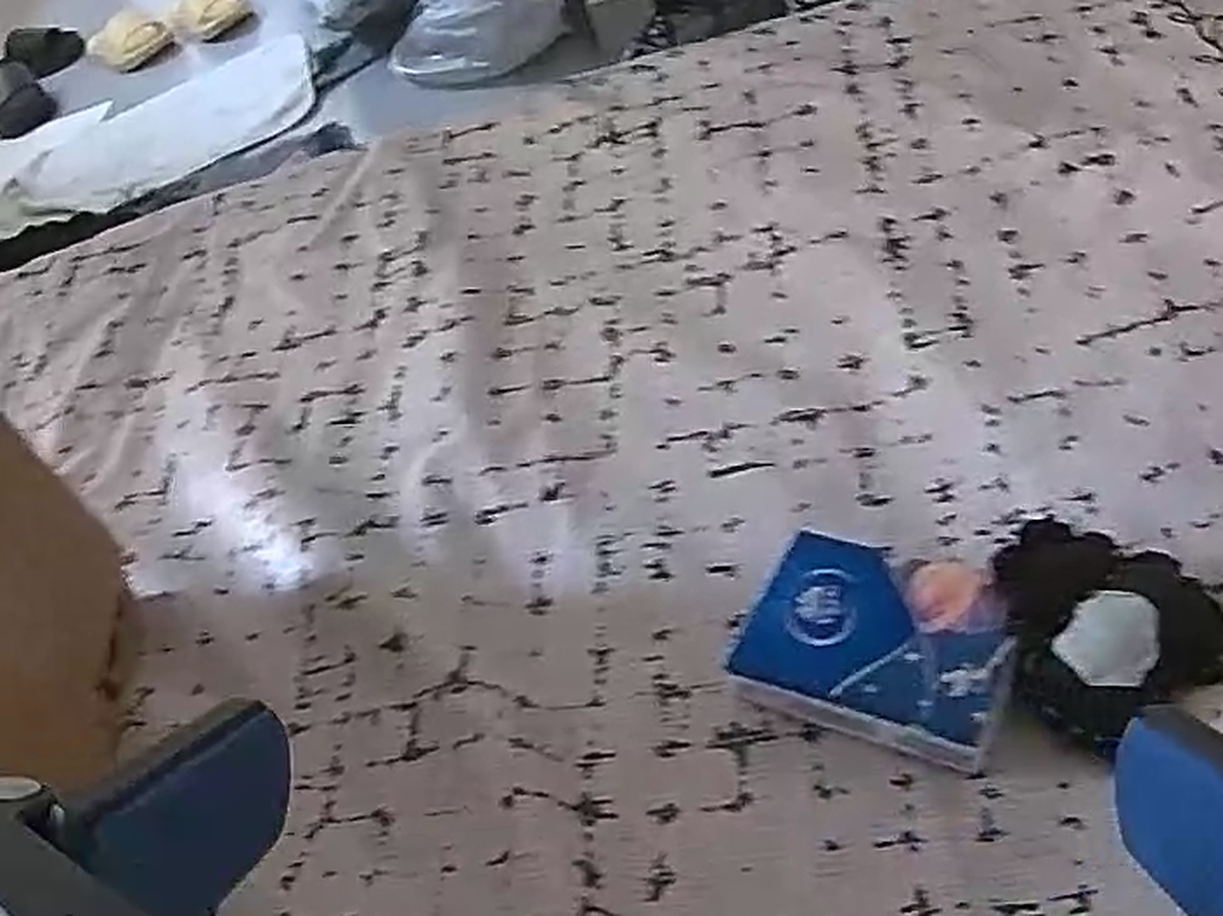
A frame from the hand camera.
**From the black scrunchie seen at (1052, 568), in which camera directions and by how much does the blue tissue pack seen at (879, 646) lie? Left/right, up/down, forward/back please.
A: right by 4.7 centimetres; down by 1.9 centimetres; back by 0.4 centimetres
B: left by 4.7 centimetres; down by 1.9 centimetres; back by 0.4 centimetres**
B

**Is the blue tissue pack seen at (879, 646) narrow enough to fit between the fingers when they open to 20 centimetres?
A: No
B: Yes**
B

